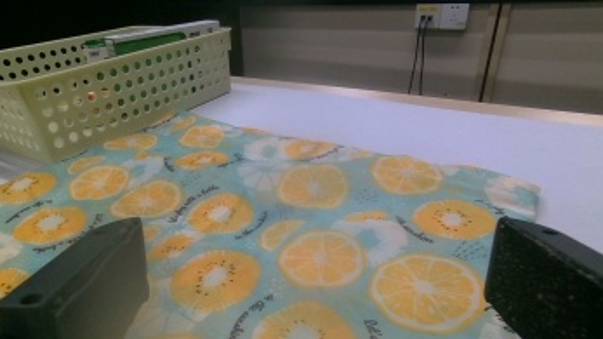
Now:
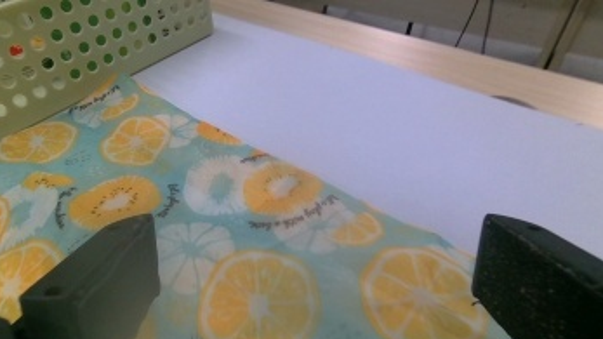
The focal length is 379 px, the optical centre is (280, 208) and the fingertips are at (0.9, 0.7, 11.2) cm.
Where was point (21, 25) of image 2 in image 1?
[97, 79]
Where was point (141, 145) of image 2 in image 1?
[206, 138]
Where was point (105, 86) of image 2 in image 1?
[168, 114]
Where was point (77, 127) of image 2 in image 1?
[156, 135]
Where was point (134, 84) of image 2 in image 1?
[189, 112]
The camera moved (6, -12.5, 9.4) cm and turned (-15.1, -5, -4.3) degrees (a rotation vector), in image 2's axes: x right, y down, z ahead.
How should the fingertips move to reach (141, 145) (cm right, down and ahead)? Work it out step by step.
Same point in image 1: (206, 138)
Lens distortion: small
Without the rotation = (206, 138) rotated by (15.1, 5, 4.3) degrees = (245, 24)
Disparity in y = 24 - 145 = -121 px
Pixels from centre = 24 - 208 = -184 px
Depth = (focal length · move down - pixels from centre · move ahead) / disparity = (379 · (-12.5) - (-184) · 9.4) / (-121) = (-4737.5 - (-1729.6)) / (-121) = -3007.9 / (-121) = 24.9 cm
Right of the camera = (x - centre x) · depth / focal length = (141 - 280) · 24.9 / 379 = -9.1 cm
Down from the camera = (y - centre y) · depth / focal length = (145 - 208) · 24.9 / 379 = -4.1 cm
From the fingertips = (right, down, depth) - fingertips = (-9.1, -4.1, 24.9) - (0.9, 0.7, 11.2) = (-10.0, -4.8, 13.7) cm
Between the fingers? no
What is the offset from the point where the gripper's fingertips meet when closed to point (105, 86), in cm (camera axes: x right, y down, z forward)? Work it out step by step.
Same point in image 1: (168, 114)
Lens distortion: small
Without the rotation = (168, 114) rotated by (15.1, 5, 4.3) degrees = (205, -7)
Disparity in x = 205 - 105 = 100 px
Pixels from centre = 205 - 280 = -75 px
Depth = (focal length · move right - pixels from centre · move ahead) / disparity = (379 · 6 - (-75) · 9.4) / 100 = (2274 - (-705)) / 100 = 2979 / 100 = 29.8 cm
Right of the camera ≈ -13.9 cm
Down from the camera ≈ -9.7 cm
From the fingertips = (right, down, depth) - fingertips = (-13.9, -9.7, 29.8) - (0.9, 0.7, 11.2) = (-14.8, -10.4, 18.6) cm
Between the fingers? no
